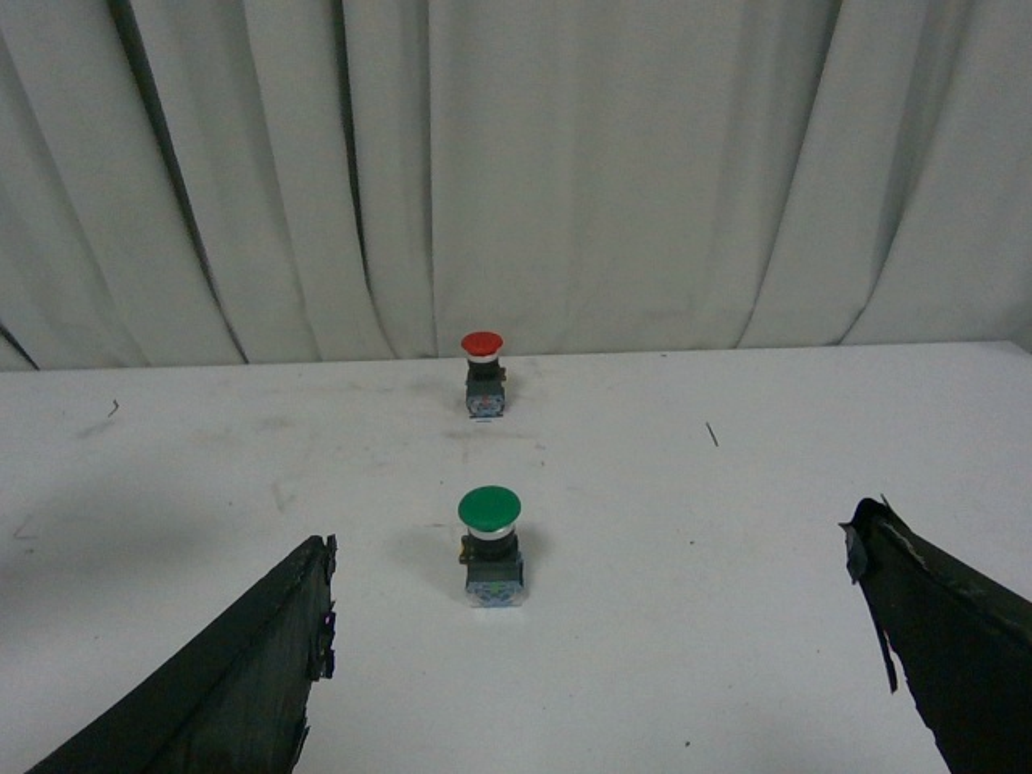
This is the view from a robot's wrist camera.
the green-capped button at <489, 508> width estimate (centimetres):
3.7
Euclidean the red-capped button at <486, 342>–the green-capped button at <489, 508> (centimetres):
22.7
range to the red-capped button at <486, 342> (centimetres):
58.1
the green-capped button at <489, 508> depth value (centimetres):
38.6
